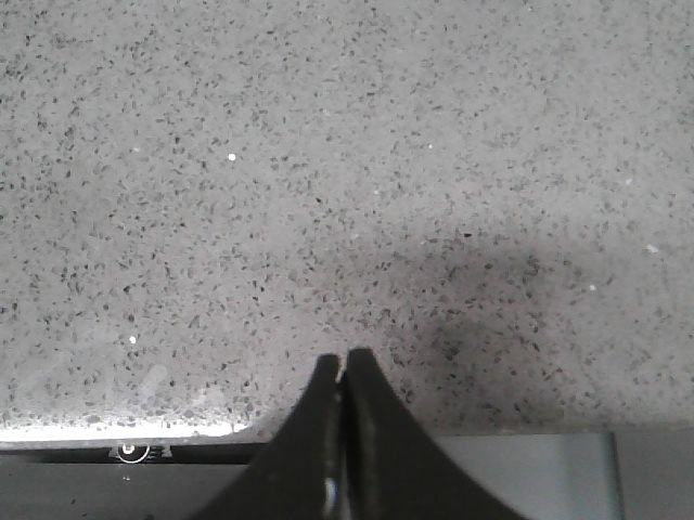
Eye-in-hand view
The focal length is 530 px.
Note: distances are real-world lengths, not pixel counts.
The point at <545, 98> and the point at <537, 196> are 44 millimetres apart.
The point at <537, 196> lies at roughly 217 millimetres from the camera.
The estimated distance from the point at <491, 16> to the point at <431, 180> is 81 millimetres.
